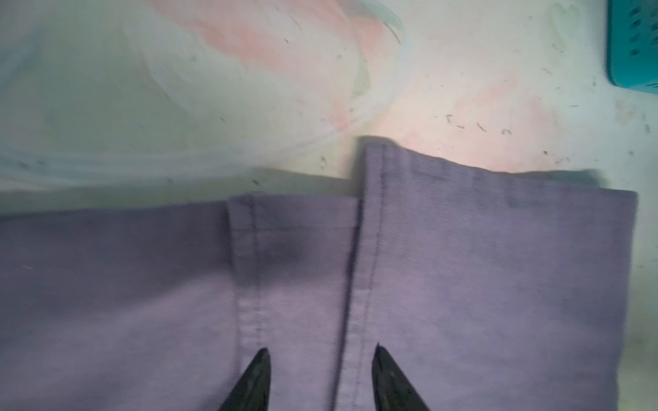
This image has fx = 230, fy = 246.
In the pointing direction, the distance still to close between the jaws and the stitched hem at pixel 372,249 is 7.4 cm.
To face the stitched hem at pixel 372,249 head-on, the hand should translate 3.8 cm right and 0.0 cm up.
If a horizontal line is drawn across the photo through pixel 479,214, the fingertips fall below it.
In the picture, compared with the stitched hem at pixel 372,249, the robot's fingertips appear lower.
